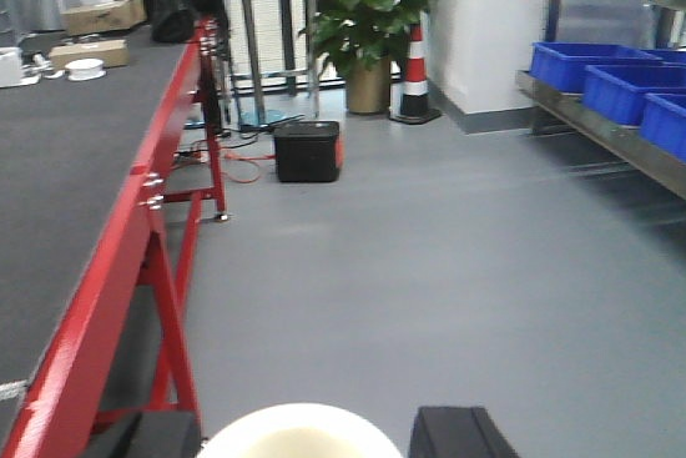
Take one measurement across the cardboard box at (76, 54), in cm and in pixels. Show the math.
Physical size ≈ 23.7 cm
Edges: (49, 56), (127, 52)
Apparent size = √((127 - 49)² + (56 - 52)²) = 78 px
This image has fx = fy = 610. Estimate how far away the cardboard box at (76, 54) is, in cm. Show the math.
Depth = focal length × physical size / apparent size = 610 × 23.7 / 78 = 185.3 cm
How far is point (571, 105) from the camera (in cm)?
269.2
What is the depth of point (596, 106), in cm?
256.6
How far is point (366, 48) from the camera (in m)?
3.340
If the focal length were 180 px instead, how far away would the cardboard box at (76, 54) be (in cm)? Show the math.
Depth = focal length × physical size / apparent size = 180 × 23.7 / 78 = 54.7 cm
